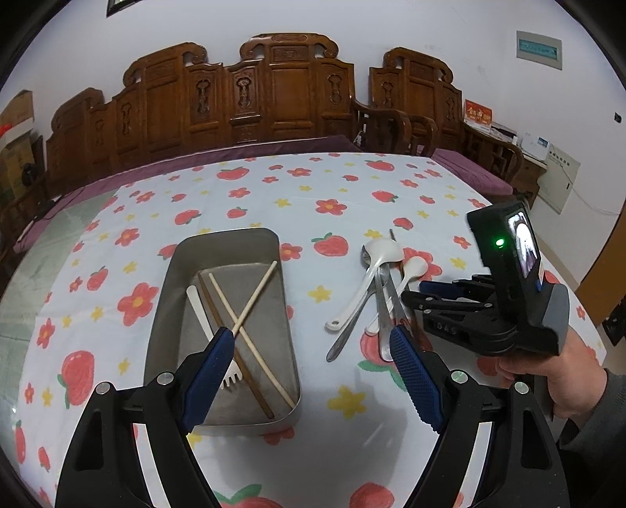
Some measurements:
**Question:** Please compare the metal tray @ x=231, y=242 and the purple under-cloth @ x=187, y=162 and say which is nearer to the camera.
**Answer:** The metal tray

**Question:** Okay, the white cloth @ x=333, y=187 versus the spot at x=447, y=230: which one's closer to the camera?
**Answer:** The spot at x=447, y=230

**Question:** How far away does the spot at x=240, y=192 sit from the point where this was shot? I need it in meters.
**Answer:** About 0.454m

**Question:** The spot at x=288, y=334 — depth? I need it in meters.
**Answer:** About 0.235m

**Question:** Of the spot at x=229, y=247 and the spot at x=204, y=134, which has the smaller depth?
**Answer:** The spot at x=229, y=247

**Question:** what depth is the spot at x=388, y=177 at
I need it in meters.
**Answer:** About 0.535m

